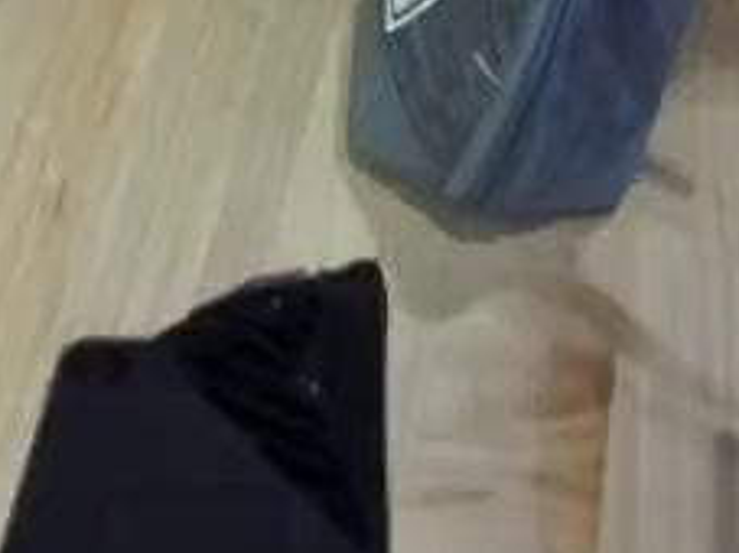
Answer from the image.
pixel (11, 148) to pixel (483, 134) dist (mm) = 124
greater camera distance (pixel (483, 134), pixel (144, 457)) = pixel (483, 134)
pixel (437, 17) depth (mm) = 283
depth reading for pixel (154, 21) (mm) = 330
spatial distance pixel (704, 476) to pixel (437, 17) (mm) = 128
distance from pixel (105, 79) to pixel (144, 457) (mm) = 216
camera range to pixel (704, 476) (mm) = 287
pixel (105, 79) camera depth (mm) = 320
